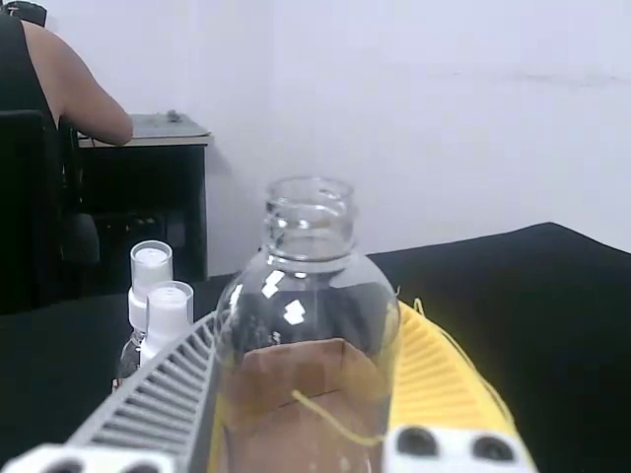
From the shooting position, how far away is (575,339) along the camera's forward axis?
1.411 ft

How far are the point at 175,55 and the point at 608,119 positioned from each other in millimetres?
1440

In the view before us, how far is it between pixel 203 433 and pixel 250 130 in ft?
5.57

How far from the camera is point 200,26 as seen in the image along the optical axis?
162.1 centimetres

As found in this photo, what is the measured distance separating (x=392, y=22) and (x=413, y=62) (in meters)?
0.12

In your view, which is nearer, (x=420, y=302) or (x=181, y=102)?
(x=420, y=302)

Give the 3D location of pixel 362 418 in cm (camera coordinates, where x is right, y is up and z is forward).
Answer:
(1.3, -4.1, 9.8)

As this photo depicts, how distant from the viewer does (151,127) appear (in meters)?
1.60

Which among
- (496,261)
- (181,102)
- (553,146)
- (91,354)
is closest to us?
(91,354)

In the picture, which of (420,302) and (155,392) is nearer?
(155,392)

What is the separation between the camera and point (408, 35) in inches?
40.81

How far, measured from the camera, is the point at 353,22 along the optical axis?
118.7cm

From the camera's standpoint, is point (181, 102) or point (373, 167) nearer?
point (373, 167)

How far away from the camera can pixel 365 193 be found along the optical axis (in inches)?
49.73

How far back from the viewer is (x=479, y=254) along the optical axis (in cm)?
61.1

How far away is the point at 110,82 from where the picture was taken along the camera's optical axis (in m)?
1.68

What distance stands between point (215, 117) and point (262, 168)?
0.851ft

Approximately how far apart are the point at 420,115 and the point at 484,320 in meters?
0.70

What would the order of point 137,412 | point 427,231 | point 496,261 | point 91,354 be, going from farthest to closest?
point 427,231
point 496,261
point 91,354
point 137,412

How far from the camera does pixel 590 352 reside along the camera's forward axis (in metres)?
0.41

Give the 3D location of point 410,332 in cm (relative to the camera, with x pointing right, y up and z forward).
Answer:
(2.6, -2.5, 11.1)

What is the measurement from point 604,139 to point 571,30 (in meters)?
0.19

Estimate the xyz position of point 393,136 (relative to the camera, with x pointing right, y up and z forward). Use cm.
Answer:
(22.5, 23.7, 112.8)
